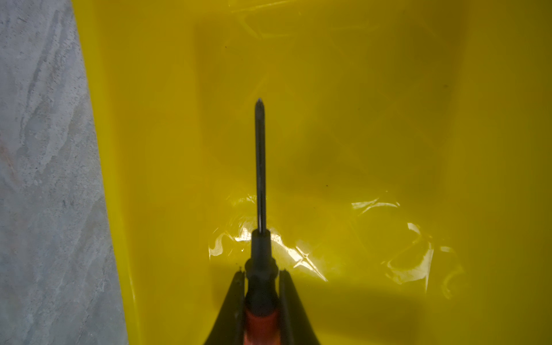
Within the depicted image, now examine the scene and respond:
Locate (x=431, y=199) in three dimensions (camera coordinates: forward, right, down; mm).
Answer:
(117, 102, 16)

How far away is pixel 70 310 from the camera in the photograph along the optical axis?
0.777 ft

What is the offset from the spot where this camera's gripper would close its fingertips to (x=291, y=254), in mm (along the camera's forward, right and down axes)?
(56, 23, 9)

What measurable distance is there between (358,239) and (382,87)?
9.3 cm

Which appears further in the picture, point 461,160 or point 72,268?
point 72,268

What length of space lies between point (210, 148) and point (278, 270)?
96mm

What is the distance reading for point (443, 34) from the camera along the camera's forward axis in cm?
10.2

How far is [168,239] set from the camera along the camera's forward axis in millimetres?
116

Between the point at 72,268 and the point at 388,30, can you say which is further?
the point at 72,268

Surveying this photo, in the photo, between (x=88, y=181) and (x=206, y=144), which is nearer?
(x=206, y=144)

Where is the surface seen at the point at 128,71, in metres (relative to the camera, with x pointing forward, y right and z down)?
(0.088, -0.061, -0.043)

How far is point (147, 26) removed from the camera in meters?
0.096

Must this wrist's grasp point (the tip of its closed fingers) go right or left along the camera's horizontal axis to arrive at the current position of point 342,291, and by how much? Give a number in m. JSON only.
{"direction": "right", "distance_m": 0.061}

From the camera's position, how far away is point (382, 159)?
122mm

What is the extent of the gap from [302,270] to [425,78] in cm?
14.2

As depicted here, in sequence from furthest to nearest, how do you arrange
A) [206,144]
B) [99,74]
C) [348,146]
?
[206,144] → [348,146] → [99,74]

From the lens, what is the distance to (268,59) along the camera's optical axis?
127mm

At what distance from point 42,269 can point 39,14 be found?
10.33 inches

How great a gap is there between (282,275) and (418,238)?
0.103 meters

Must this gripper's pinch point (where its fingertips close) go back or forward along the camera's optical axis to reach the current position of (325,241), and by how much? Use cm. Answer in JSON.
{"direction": "forward", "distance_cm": 4.7}

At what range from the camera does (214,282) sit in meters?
0.171

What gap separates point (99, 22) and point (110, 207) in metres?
0.072

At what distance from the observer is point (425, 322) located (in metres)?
0.127

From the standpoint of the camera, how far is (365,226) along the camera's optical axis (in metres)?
0.132

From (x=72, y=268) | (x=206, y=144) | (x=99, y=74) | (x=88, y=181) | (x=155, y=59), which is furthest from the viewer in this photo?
(x=72, y=268)

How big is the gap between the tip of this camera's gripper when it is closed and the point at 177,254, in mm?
62

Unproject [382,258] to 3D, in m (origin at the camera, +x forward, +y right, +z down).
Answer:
(0.133, 0.082, 0.056)
